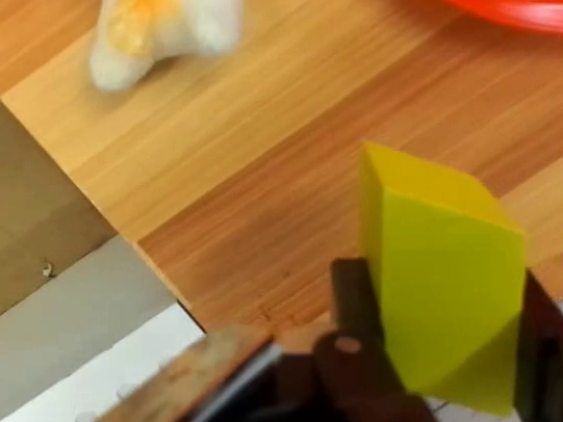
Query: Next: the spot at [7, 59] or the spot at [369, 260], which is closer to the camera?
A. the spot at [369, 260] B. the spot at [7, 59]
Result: A
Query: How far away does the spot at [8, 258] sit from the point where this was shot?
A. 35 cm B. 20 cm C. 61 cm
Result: A
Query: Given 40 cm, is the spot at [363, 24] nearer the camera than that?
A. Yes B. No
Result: A
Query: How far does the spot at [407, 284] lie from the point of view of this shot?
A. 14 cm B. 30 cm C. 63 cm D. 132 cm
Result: A
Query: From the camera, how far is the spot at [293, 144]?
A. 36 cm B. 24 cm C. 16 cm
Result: B
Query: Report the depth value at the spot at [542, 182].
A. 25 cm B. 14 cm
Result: A
